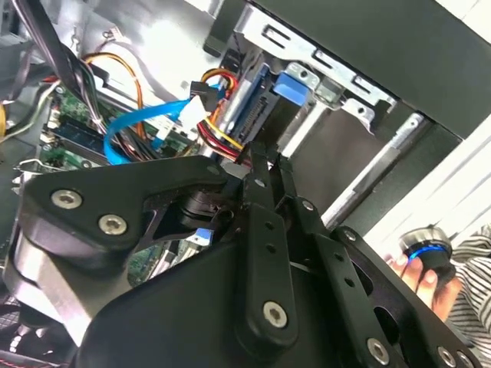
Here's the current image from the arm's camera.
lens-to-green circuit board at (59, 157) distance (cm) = 33.4
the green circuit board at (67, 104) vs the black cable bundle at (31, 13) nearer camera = black cable bundle
